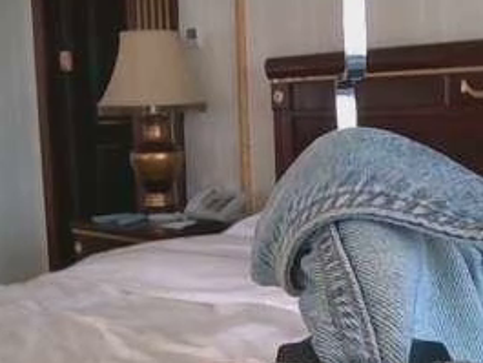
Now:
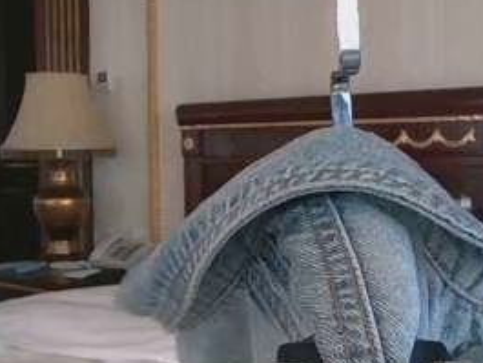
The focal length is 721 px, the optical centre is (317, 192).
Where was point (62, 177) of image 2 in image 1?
[156, 132]
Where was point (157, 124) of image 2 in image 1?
[246, 79]
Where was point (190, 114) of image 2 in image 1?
[278, 67]
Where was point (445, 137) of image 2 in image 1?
out of view
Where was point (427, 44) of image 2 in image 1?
out of view
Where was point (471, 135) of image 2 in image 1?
out of view
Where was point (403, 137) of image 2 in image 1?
out of view
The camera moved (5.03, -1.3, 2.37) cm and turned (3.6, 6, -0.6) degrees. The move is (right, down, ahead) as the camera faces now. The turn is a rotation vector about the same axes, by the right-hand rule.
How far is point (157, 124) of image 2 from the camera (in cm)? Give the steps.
In image 1: (246, 79)
Lens distortion: small
Without the rotation = (246, 79) rotated by (-3.6, -6, 0.6) degrees = (171, 123)
Disparity in x = 171 - 157 = 14 px
Pixels from centre = 171 - 317 = -146 px
Depth = (focal length * move right - pixels from centre * move ahead) / disparity = (721 * 5.03 - (-146) * 2.37) / 14 = (3626.63 - (-346.02)) / 14 = 3972.65 / 14 = 283.8 cm
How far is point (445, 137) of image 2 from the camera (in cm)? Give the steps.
In image 1: out of view, so can't triangulate
Estimated depth: about 213.4 cm
